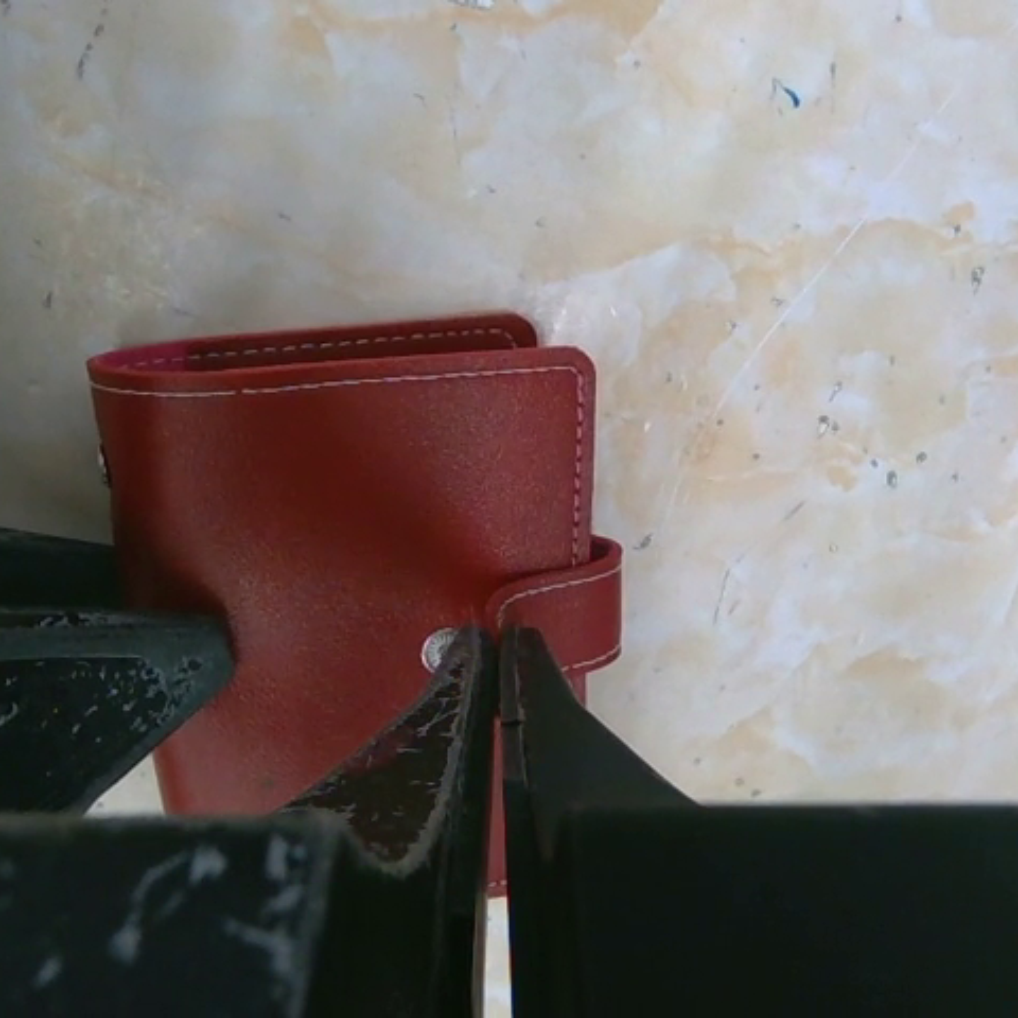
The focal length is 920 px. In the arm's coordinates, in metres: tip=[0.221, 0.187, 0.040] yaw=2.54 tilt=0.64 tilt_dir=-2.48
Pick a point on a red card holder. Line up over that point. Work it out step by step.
Red card holder: pixel (350, 467)
Where the gripper would land: (474, 585)
Gap right in the picture ≈ -0.023 m
Gap up in the picture ≈ 0.029 m
Picture right, in the arm's axes = (cos(yaw), sin(yaw)) = (cos(2.54), sin(2.54)) = (-0.824, 0.566)
Picture up, in the arm's axes = (-sin(yaw), cos(yaw)) = (-0.566, -0.824)
Move = gap right · picture right + gap up · picture up = -0.023 · (-0.824, 0.566) + 0.029 · (-0.566, -0.824) = (0.003, -0.037) m
New position = tip + move = (0.221, 0.187) + (0.003, -0.037) = (0.224, 0.150) m
Length of the move = √(0.003² + (-0.037)²) = 0.037 m
Lined up to begin with (within 0.02 m)? 0.037 ≥ 0.02, so no
